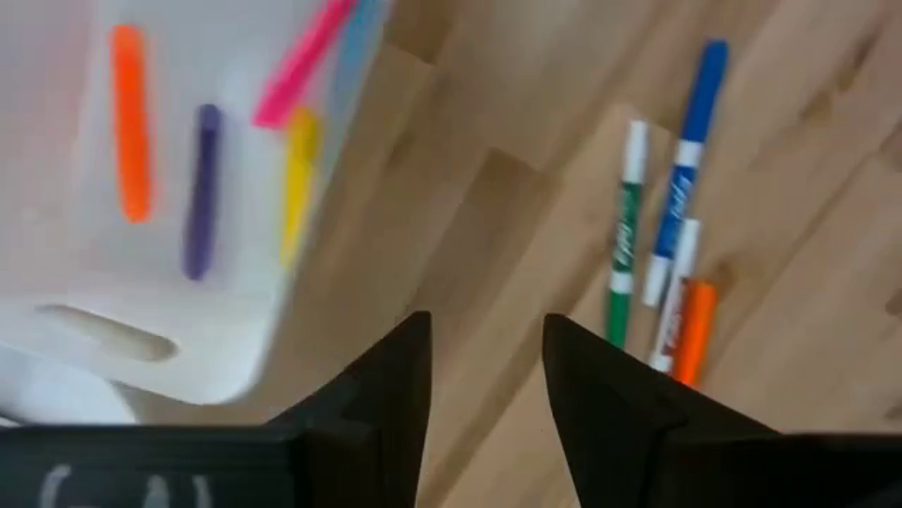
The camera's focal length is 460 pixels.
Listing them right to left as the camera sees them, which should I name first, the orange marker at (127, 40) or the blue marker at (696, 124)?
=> the blue marker
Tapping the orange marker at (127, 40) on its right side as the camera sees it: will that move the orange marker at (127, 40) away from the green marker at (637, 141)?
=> yes
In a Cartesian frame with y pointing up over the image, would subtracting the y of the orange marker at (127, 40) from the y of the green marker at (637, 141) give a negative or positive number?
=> negative
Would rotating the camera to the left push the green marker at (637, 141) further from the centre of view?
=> yes
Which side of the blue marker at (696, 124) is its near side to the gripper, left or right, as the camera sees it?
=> left
